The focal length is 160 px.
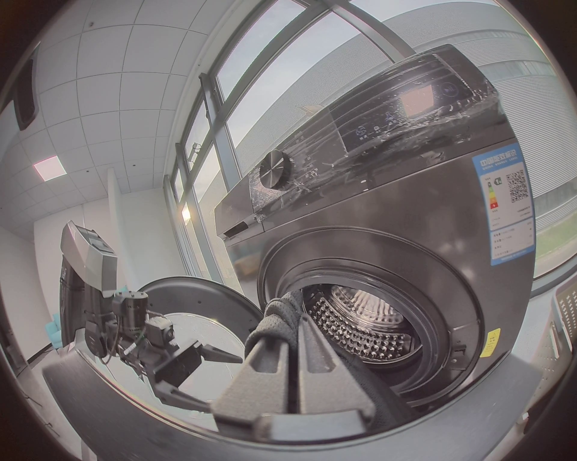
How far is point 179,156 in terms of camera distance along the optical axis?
230.2cm

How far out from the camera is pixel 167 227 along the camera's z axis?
10.098 feet

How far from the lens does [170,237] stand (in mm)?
3066

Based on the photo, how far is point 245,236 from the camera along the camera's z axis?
339 millimetres

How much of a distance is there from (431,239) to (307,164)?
0.557 ft

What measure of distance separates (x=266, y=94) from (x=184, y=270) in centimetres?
363.7

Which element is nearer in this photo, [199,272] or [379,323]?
[379,323]

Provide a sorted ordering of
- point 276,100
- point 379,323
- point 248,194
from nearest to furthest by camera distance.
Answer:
point 248,194 < point 379,323 < point 276,100

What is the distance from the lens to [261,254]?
0.320 metres

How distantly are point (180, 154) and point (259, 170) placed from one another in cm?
311.4

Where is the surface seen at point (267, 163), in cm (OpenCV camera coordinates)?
(-3.4, -10.4, 23.3)

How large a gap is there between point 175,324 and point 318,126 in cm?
48.5

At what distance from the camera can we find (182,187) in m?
2.459

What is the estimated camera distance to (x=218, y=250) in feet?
7.341

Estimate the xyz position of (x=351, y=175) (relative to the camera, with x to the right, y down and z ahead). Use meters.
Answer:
(0.070, -0.061, 0.162)

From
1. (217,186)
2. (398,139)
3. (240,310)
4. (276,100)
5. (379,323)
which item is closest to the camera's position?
(398,139)

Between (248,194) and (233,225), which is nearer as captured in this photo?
(248,194)

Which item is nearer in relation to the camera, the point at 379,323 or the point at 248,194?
the point at 248,194

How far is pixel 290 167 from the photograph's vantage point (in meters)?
0.213

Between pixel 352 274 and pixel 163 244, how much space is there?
401.8 centimetres

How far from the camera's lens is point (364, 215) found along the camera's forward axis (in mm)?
169

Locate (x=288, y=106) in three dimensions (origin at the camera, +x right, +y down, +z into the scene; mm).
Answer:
(-8, -854, 909)

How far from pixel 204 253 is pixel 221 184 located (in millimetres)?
1380
